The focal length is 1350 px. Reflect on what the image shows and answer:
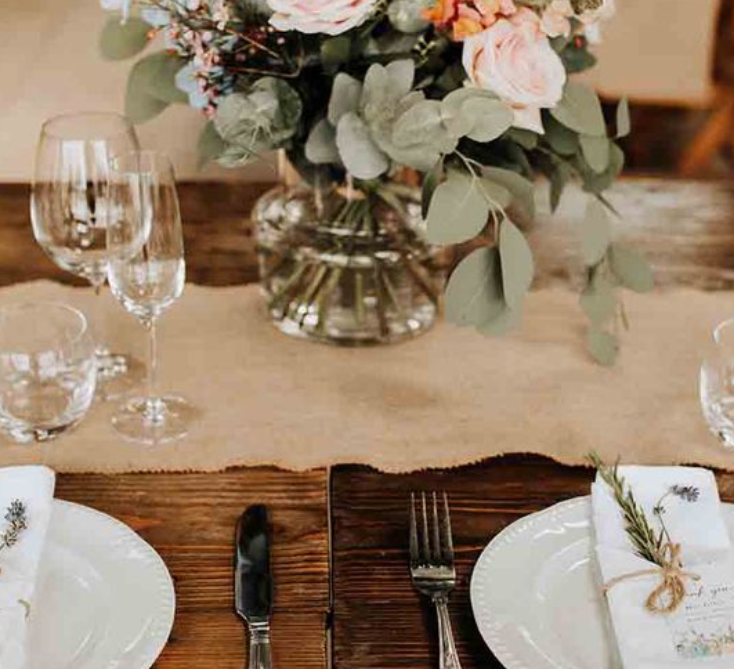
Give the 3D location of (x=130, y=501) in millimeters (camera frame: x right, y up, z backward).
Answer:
(-183, -129, -1046)

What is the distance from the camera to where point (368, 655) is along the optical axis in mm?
884

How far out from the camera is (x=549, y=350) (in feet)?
4.28

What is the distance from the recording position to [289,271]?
130cm

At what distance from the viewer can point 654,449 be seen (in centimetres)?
114

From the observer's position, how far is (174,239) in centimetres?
114

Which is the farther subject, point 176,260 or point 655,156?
point 655,156

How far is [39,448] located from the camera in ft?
3.64

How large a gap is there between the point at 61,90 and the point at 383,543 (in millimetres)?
3460

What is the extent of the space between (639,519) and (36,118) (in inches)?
132

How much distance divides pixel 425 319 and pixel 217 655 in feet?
1.70

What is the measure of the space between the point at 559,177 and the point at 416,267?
157mm

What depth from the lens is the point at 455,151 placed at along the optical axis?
1116 millimetres

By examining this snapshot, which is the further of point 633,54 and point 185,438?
point 633,54

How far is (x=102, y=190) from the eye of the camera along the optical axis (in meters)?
1.14

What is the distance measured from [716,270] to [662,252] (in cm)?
6

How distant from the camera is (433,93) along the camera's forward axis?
1.17 m

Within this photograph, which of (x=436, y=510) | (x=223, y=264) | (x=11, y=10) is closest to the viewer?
(x=436, y=510)

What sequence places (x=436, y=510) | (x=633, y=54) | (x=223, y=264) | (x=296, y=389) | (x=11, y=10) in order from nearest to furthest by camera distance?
(x=436, y=510) → (x=296, y=389) → (x=223, y=264) → (x=633, y=54) → (x=11, y=10)

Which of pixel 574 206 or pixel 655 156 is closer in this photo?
pixel 574 206

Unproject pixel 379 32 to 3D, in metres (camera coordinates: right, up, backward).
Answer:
(0.01, 0.26, -1.15)

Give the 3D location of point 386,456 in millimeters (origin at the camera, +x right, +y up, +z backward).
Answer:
(16, -101, -1119)

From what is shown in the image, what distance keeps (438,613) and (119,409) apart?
392 millimetres
